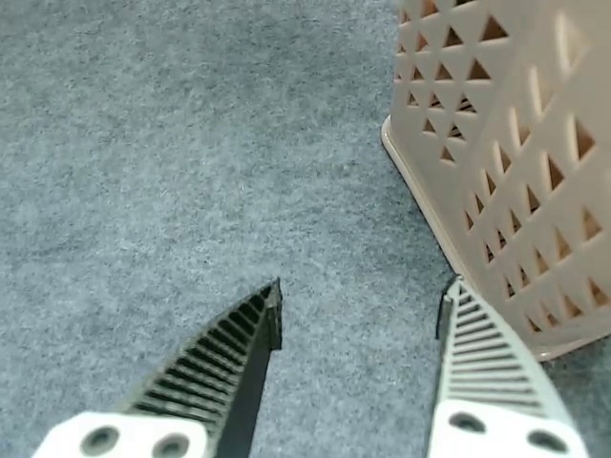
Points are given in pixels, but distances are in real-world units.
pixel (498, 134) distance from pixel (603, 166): 0.04 m
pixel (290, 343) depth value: 0.20 m
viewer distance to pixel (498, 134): 0.13 m
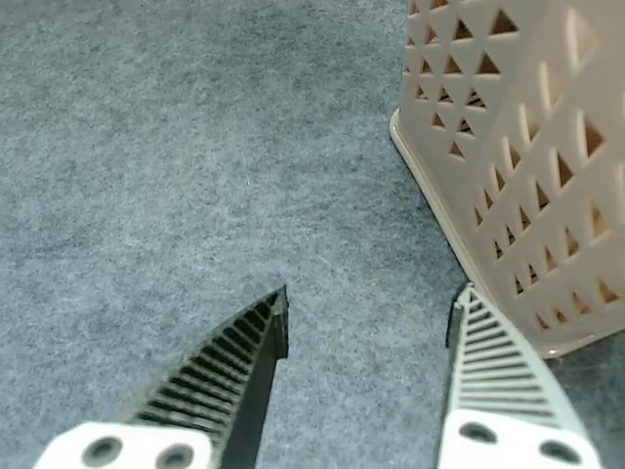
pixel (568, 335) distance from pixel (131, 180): 0.22 m
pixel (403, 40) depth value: 0.26 m
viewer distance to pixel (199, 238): 0.23 m
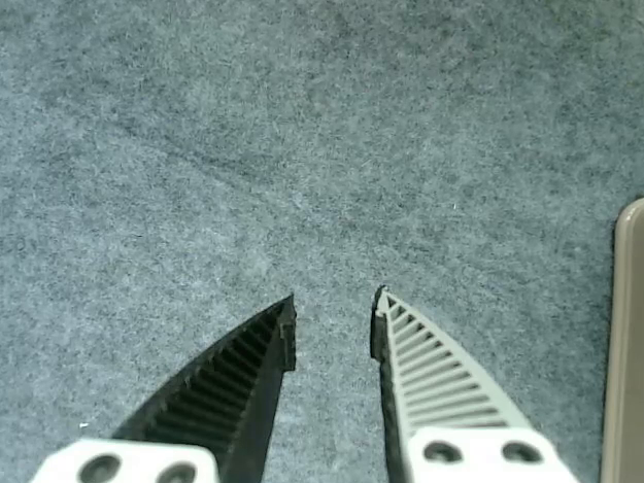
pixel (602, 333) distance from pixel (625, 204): 0.06 m
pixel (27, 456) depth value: 0.19 m
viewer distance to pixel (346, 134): 0.21 m
